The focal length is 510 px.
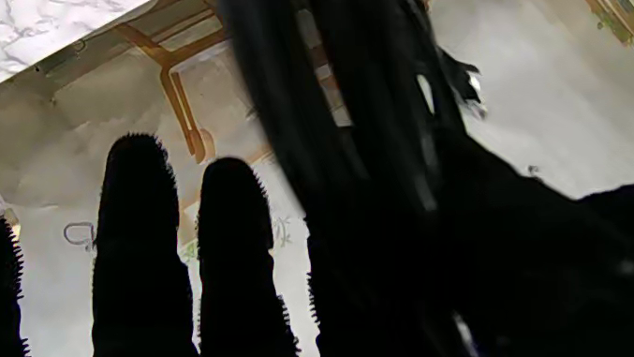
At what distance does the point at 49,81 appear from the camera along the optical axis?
0.680 m

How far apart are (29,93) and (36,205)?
0.553ft

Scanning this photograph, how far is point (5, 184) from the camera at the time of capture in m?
0.625

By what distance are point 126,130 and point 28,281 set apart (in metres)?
0.221

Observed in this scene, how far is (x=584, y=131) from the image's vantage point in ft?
2.437

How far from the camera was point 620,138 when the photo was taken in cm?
75.4

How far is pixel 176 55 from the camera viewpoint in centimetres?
71.1

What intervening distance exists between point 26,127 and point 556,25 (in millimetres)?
787

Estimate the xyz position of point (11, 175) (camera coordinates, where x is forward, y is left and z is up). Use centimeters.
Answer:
(62.9, 39.7, 0.3)

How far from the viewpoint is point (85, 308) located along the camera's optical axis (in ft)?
1.937

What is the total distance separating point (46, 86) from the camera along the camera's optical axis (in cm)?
67.8

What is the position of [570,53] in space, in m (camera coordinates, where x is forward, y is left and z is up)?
(0.787, -0.373, 0.187)

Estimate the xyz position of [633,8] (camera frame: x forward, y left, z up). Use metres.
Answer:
(0.836, -0.495, 0.269)

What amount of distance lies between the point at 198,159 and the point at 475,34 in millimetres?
446

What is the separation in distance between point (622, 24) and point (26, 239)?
0.915 metres

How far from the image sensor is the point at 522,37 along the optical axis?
30.74 inches

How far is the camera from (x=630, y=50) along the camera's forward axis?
81.8 cm
